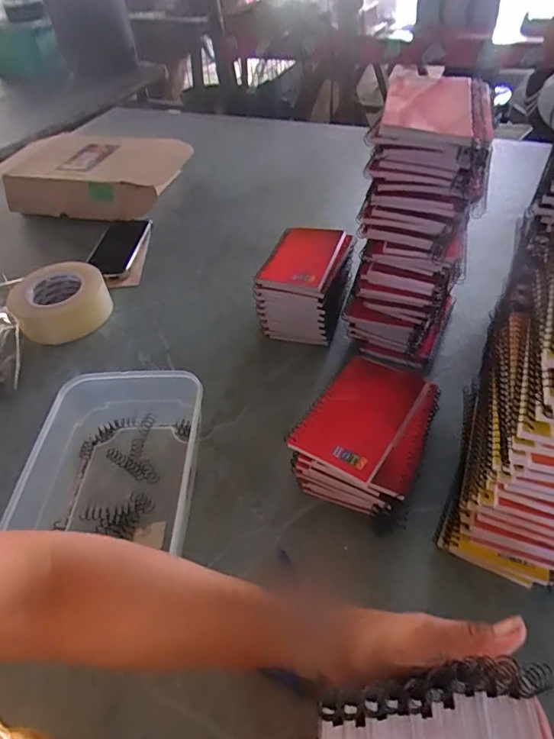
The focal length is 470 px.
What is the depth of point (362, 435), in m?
0.43
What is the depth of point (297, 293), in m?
0.60
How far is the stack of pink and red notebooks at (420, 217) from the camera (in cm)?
55.0
